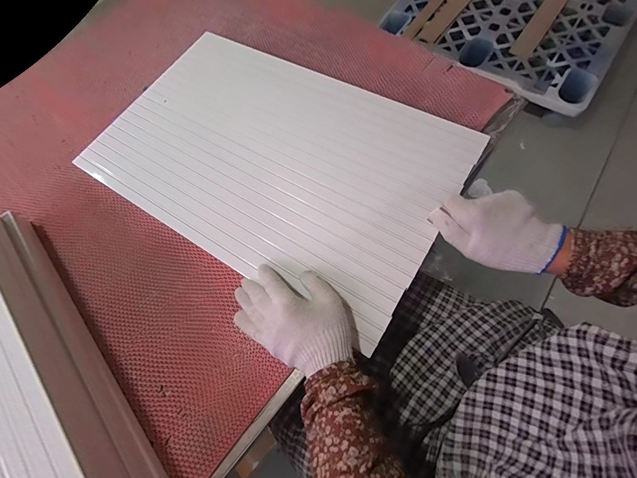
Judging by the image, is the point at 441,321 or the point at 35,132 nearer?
the point at 441,321

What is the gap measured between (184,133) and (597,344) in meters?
0.60

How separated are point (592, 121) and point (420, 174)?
1.22m

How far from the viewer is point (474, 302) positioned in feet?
1.51

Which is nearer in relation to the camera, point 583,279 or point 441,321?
point 583,279

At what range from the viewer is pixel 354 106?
516 mm

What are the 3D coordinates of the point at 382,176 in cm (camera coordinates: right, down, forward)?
(9.7, -9.5, 46.4)

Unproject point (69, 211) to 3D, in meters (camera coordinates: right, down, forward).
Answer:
(-0.419, -0.047, 0.515)

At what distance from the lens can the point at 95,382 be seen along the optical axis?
1.229 feet

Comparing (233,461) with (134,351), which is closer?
(233,461)

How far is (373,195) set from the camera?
0.45m

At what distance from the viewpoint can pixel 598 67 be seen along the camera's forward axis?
111.8 cm

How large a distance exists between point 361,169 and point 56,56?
2.425 feet

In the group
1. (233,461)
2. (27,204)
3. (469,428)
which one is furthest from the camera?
(27,204)

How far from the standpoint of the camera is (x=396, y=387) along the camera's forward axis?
1.317 ft

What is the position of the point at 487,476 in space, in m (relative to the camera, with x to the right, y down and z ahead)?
(0.164, 0.230, 0.295)

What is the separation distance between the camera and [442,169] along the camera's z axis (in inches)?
17.88

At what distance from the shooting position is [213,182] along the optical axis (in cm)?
49.0

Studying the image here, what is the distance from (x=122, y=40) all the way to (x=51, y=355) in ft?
2.15

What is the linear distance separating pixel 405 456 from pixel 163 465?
0.30m

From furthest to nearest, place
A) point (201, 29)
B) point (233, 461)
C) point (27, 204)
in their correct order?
point (201, 29) → point (27, 204) → point (233, 461)

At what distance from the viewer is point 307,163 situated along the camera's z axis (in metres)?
0.48

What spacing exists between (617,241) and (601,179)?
4.567 feet
